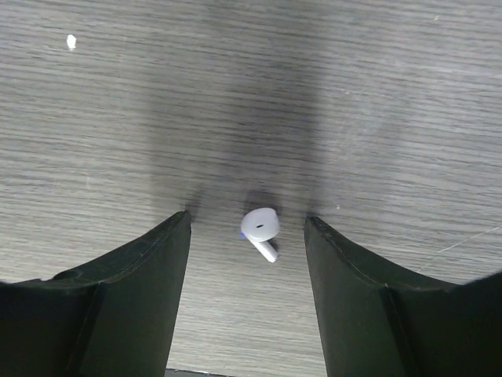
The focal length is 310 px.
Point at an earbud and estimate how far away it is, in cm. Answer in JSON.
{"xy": [260, 227], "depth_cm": 14.5}
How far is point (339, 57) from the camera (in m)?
0.119
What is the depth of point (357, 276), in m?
0.079
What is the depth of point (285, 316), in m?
0.175
